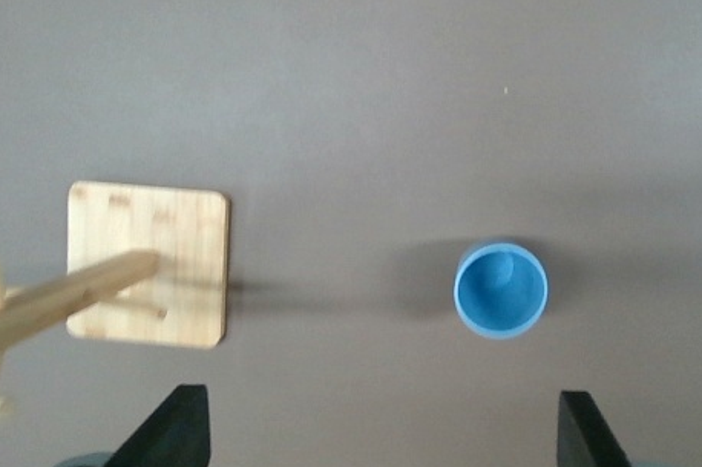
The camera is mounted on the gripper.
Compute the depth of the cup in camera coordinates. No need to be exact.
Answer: Maybe 59 centimeters.
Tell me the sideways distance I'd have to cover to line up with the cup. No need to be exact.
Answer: It comes to 9 centimeters right.
